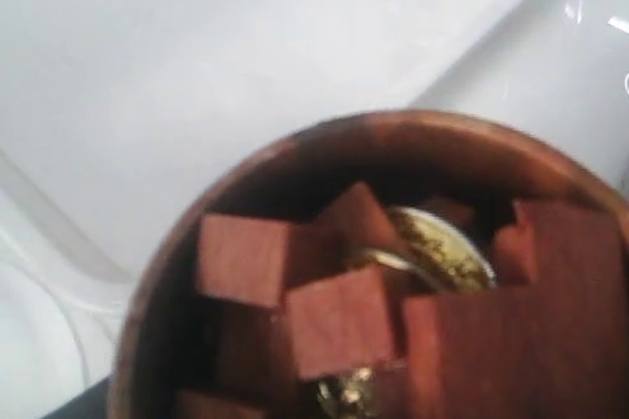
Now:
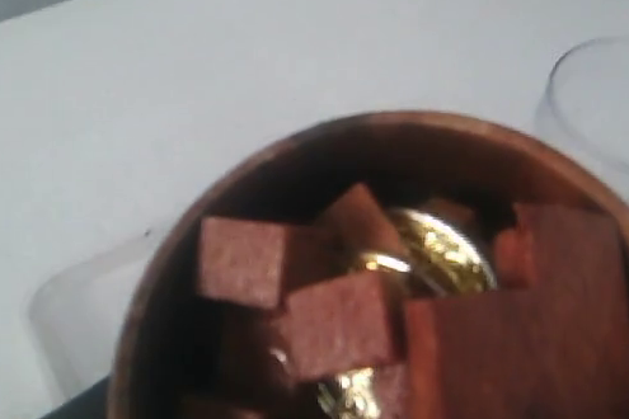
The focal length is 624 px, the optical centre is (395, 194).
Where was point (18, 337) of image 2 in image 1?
out of view
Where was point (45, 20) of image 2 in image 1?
out of view
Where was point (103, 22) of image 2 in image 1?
out of view
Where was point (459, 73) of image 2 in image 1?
out of view
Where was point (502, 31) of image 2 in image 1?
out of view
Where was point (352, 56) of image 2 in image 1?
out of view
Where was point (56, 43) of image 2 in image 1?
out of view
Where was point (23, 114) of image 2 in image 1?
out of view
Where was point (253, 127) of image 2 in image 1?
out of view
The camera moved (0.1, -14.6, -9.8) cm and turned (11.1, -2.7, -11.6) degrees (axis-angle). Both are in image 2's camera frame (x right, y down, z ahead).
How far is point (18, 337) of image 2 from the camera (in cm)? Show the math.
Match in image 1: out of view, so can't triangulate
Depth by eye ≈ 34.8 cm
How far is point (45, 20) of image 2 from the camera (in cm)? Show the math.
Match in image 1: out of view, so can't triangulate
Depth by eye ≈ 54.5 cm
